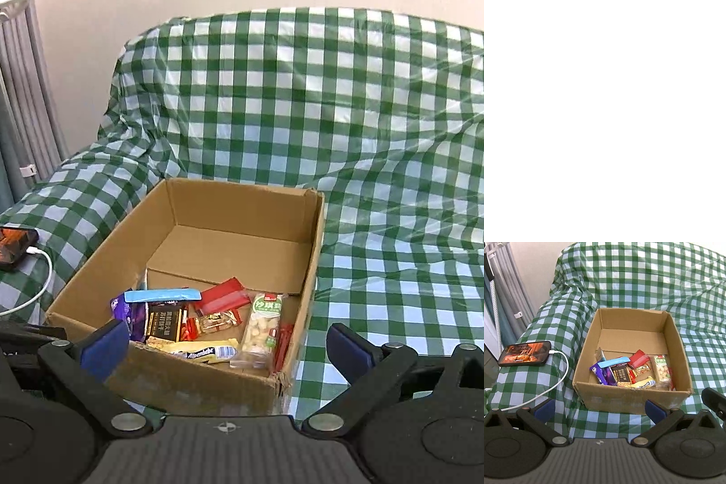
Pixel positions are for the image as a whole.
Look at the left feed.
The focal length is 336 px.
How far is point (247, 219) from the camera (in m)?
0.599
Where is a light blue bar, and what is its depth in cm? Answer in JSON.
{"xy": [164, 294], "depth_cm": 46.7}
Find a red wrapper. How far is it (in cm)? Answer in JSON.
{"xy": [225, 298], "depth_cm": 48.5}
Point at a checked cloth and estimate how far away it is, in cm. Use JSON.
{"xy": [433, 237], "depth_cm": 58.4}
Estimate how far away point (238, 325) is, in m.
0.457
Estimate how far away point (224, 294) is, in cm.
49.1
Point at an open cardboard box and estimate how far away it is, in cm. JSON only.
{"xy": [186, 377], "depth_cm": 30.9}
